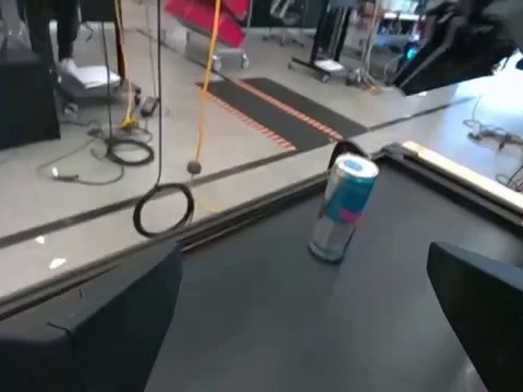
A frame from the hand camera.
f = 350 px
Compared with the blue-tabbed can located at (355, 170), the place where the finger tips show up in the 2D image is lower.
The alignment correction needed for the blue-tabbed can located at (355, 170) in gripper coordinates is 8.5cm right and 5.4cm down.
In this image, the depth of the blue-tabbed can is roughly 41.3cm.
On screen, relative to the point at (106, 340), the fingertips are higher.
